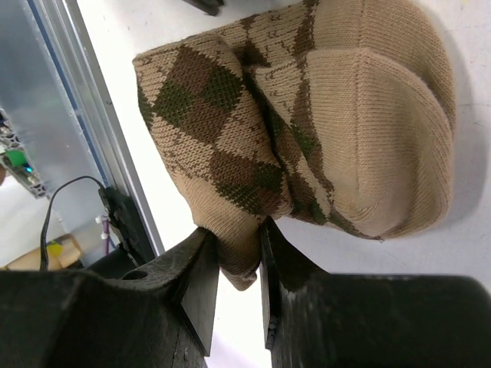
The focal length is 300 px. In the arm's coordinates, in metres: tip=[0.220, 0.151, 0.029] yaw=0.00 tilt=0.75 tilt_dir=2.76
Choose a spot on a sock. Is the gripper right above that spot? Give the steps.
Sock: pixel (307, 115)
Where the gripper would land: (267, 199)
Gap right in the picture ≈ 0.035 m
Gap up in the picture ≈ 0.066 m
Picture right, in the arm's axes = (cos(yaw), sin(yaw)) = (cos(0.00), sin(0.00)) = (1.000, 0.000)
Picture up, in the arm's axes = (-sin(yaw), cos(yaw)) = (0.000, 1.000)
Move = gap right × picture right + gap up × picture up = 0.035 × (1.000, 0.000) + 0.066 × (0.000, 1.000) = (0.035, 0.066) m
New position = tip + move = (0.220, 0.151) + (0.035, 0.066) = (0.255, 0.217) m
Distance to move = √(0.035² + 0.066²) = 0.075 m
Lined up (within 0.02 m)? 0.075 ≥ 0.02, so no
